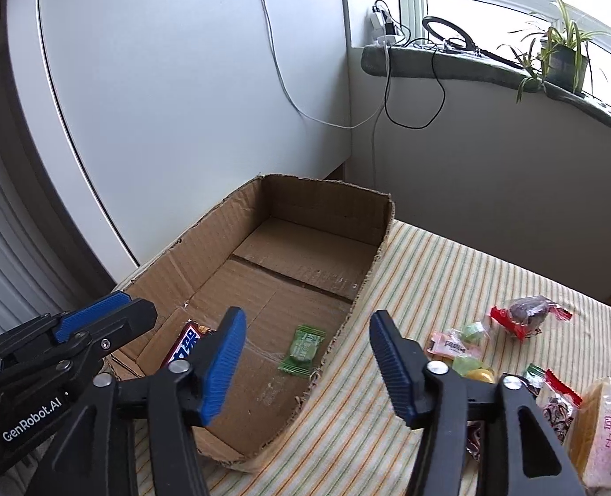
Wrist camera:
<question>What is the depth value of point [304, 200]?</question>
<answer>0.308 metres.</answer>
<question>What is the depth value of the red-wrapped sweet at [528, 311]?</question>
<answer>0.166 metres.</answer>
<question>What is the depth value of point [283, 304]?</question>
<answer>0.247 metres.</answer>
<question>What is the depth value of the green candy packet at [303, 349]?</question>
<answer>0.208 metres.</answer>
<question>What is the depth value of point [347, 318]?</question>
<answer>0.163 metres.</answer>
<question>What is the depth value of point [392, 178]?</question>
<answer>0.693 metres.</answer>
